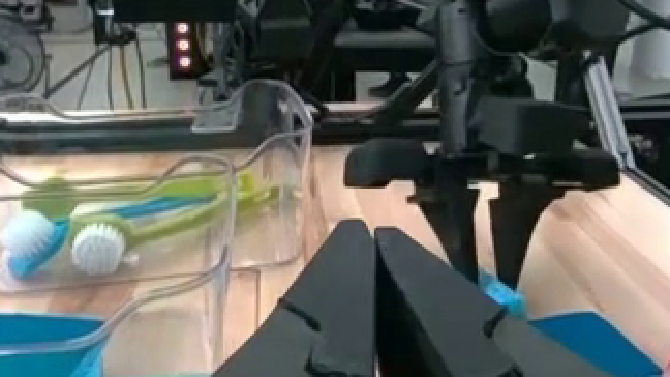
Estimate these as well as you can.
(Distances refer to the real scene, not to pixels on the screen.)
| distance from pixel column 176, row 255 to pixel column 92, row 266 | 6.1 centimetres |
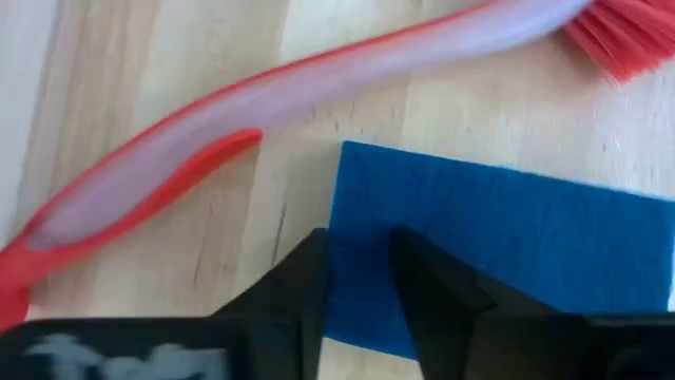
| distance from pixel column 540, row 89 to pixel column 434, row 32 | 3.9 centimetres |
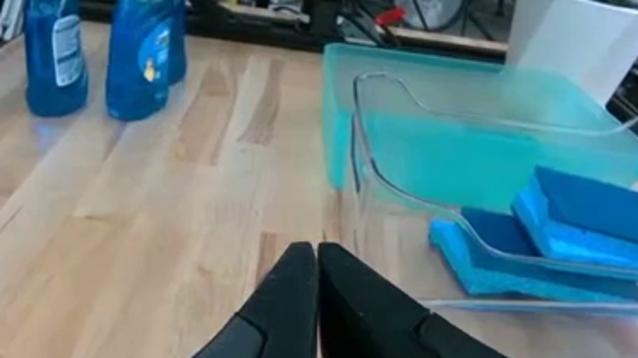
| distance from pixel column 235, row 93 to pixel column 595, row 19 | 37.6 centimetres |
